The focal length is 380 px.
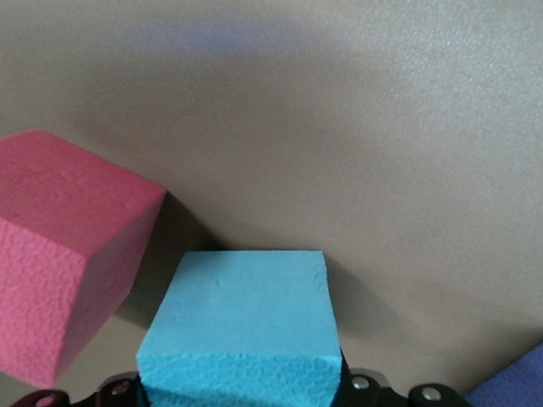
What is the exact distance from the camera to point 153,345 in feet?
0.348

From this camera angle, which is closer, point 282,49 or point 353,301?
point 282,49

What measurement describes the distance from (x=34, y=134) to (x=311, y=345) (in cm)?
13.3

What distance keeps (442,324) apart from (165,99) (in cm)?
14.6

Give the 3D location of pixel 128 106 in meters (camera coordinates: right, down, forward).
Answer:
(-0.055, -0.037, 0.147)

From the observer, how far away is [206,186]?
154mm

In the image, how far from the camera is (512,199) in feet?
0.452

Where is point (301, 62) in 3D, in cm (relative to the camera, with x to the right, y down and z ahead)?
(1.0, -4.9, 13.3)

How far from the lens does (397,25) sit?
0.407 feet

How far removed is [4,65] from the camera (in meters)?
0.149

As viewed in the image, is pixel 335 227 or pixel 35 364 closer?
pixel 35 364

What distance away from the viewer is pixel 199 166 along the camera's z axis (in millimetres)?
152

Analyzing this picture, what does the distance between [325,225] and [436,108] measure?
5.9cm

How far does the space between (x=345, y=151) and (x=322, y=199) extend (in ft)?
0.068

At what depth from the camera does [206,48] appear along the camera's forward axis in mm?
136

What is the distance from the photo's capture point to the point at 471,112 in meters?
0.130

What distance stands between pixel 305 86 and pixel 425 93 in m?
0.041

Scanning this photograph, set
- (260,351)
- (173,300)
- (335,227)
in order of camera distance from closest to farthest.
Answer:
(260,351) → (173,300) → (335,227)

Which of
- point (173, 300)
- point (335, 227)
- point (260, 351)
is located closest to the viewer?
point (260, 351)

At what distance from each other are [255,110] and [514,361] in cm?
15.2

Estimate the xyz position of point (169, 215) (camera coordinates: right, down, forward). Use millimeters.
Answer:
(-43, 5, 161)

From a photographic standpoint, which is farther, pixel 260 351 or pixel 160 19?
pixel 160 19

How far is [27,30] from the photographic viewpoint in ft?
0.469
